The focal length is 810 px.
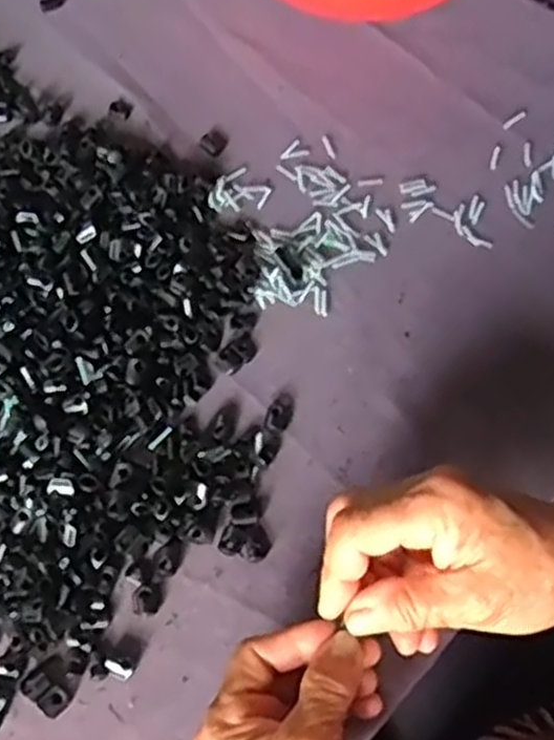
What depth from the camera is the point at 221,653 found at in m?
0.398

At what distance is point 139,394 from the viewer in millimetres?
444

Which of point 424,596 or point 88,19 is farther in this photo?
point 88,19

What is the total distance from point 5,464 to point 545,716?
0.324 metres

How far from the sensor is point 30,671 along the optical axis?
1.267ft

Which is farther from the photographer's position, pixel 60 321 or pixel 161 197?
pixel 161 197

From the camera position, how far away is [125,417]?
1.445 ft

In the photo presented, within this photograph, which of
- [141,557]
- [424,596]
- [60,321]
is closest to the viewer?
[424,596]

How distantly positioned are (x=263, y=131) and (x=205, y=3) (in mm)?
132

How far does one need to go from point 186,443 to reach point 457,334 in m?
0.173

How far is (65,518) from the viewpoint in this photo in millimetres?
412

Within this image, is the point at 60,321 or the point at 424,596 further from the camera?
the point at 60,321

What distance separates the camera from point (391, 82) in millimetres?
582

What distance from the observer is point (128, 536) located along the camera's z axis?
1.360 feet

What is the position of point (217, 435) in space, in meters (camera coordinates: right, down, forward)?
(-0.033, 0.036, 0.445)

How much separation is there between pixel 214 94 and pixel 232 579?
33.9 centimetres

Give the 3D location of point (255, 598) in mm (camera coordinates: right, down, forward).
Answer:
(-11, 116, 408)

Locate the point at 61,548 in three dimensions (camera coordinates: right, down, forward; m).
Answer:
(-0.111, 0.092, 0.406)

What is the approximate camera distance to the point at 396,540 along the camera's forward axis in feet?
1.086

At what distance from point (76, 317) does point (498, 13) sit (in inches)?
15.20

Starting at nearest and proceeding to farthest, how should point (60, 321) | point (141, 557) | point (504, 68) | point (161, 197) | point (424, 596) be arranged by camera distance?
point (424, 596) → point (141, 557) → point (60, 321) → point (161, 197) → point (504, 68)

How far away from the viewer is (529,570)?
0.321 metres

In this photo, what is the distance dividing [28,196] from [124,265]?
0.086 meters
